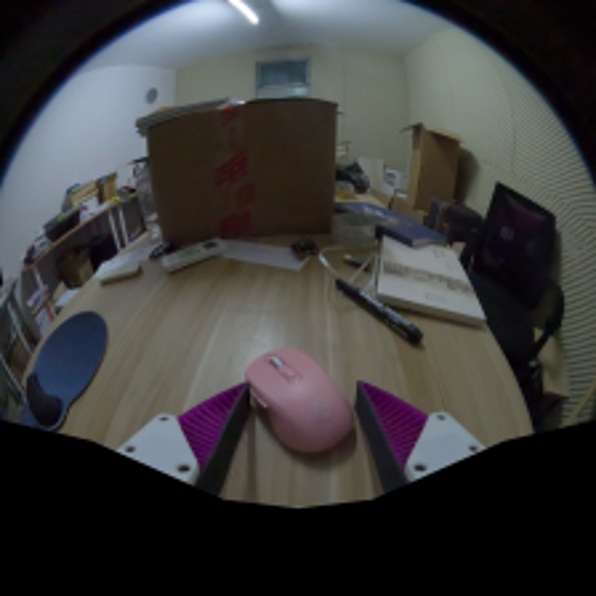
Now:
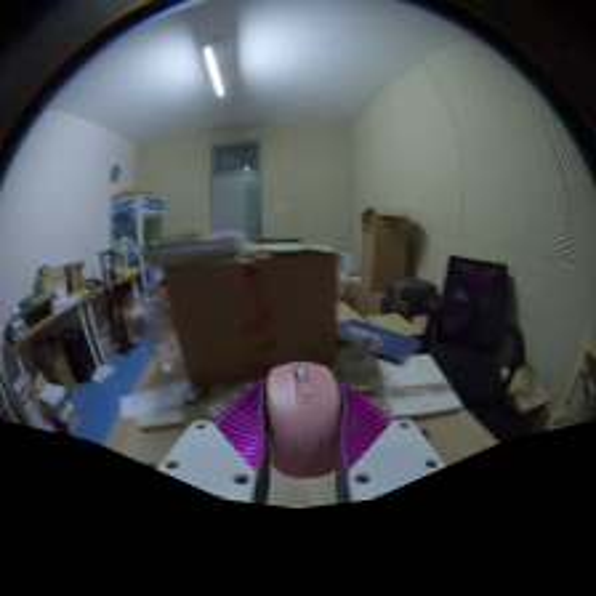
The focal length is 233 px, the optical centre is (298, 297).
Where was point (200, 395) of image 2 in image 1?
[167, 249]
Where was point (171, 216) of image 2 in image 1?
hidden
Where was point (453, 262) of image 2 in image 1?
[500, 189]
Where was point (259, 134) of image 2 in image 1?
[307, 53]
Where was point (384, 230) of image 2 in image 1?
[433, 147]
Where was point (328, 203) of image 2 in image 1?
[381, 121]
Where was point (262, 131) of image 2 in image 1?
[309, 51]
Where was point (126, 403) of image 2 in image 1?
[104, 266]
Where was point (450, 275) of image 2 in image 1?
[496, 202]
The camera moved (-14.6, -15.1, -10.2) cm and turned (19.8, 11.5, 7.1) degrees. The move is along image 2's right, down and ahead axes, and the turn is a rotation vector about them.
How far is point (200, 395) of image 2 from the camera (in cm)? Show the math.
Match in image 1: (167, 249)
Lens distortion: too large to triangulate
Depth by eye ~ 49.5 cm
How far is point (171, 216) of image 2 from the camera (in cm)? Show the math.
Match in image 1: hidden, so can't triangulate
Depth by eye ~ 338.4 cm
